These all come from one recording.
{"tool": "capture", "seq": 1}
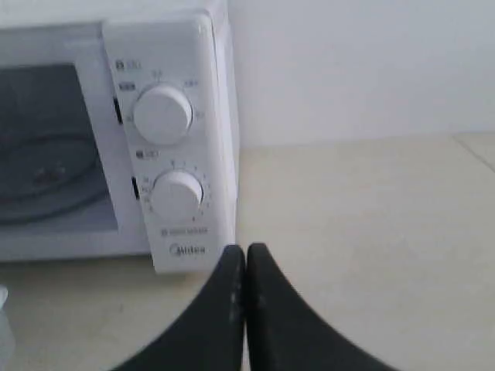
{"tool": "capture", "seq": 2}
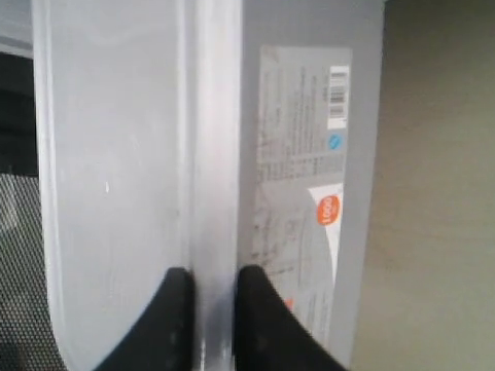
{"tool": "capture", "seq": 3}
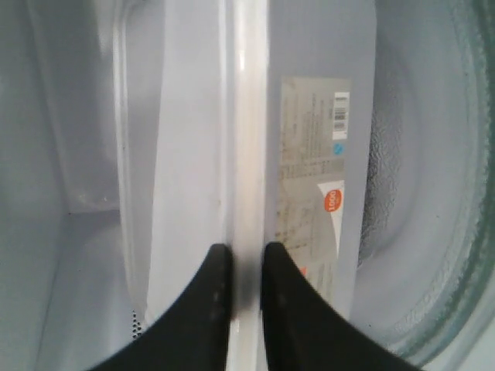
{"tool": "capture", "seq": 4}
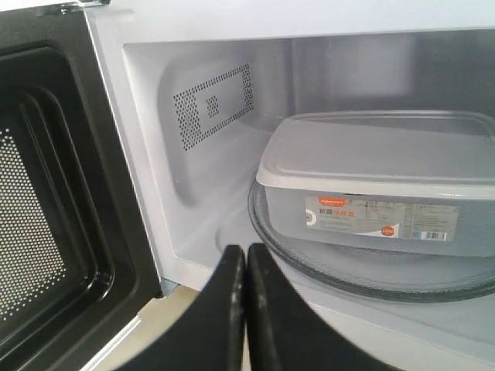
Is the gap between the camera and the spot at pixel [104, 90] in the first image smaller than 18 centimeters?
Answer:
No.
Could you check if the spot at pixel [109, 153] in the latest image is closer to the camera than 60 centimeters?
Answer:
Yes.
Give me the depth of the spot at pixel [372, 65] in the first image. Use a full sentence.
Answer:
The estimated depth of the spot at pixel [372, 65] in the first image from the camera is 61 centimeters.
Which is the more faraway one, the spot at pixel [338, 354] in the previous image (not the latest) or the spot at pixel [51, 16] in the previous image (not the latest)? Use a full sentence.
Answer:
Of the spot at pixel [338, 354] in the previous image (not the latest) and the spot at pixel [51, 16] in the previous image (not the latest), the one farther from the camera is the spot at pixel [51, 16] in the previous image (not the latest).
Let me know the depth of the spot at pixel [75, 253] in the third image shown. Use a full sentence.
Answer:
Seen from the camera, the spot at pixel [75, 253] in the third image shown lies at a depth of 33 centimeters.
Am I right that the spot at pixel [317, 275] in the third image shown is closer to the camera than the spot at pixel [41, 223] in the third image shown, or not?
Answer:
Yes.
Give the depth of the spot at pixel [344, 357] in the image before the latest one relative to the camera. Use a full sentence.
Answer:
Relative to the camera, the spot at pixel [344, 357] in the image before the latest one sits at a depth of 6 centimeters.
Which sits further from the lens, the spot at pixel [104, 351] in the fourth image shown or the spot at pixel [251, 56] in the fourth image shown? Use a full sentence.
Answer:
Of the two, the spot at pixel [251, 56] in the fourth image shown and the spot at pixel [104, 351] in the fourth image shown, the farther is the spot at pixel [251, 56] in the fourth image shown.
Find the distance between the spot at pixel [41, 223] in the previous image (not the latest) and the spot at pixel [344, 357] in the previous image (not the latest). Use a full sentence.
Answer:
The distance separating the spot at pixel [41, 223] in the previous image (not the latest) and the spot at pixel [344, 357] in the previous image (not the latest) is roughly 31 centimeters.
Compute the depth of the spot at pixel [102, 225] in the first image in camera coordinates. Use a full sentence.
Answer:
The camera depth at the spot at pixel [102, 225] in the first image is 42 centimeters.
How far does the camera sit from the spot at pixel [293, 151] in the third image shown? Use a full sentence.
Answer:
The spot at pixel [293, 151] in the third image shown appears at a camera distance of 12 centimeters.
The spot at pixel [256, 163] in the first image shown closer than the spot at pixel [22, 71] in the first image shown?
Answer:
No.
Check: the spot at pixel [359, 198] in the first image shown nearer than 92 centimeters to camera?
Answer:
Yes.
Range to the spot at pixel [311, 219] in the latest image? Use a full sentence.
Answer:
The z-distance from the camera to the spot at pixel [311, 219] in the latest image is 28 centimeters.
